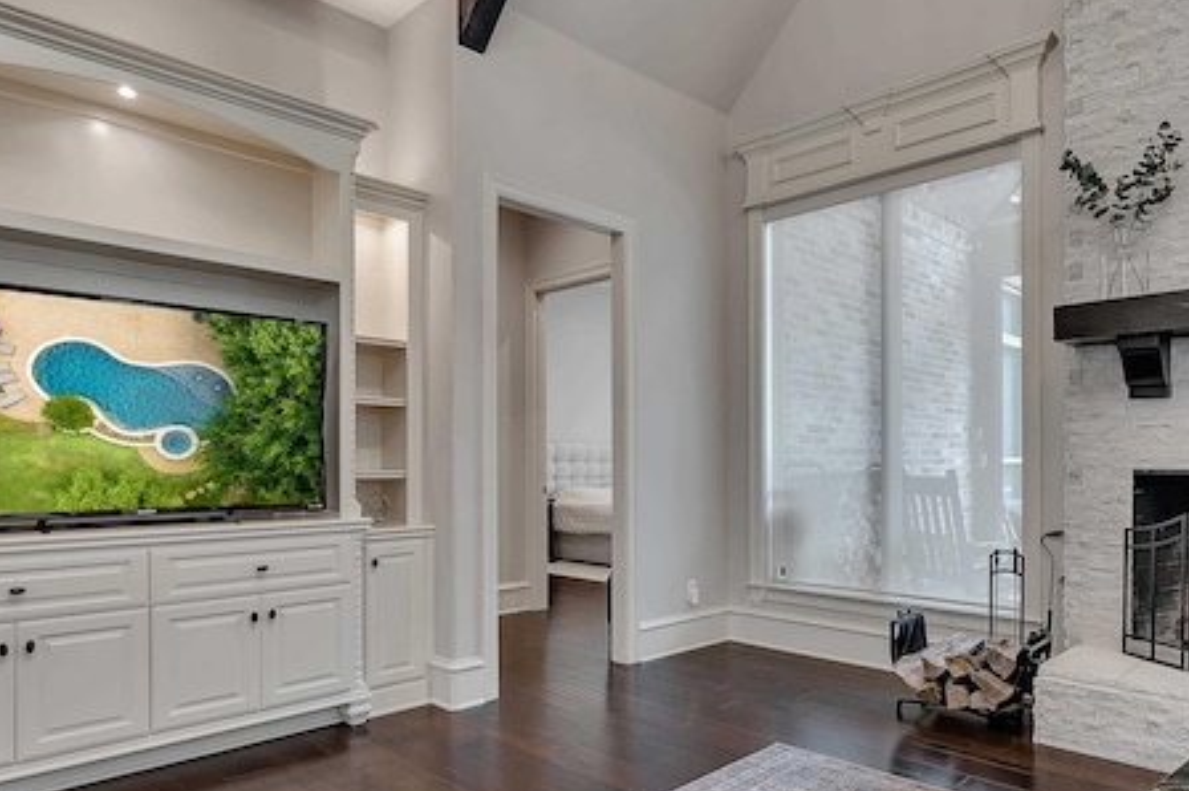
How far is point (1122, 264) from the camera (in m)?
3.510
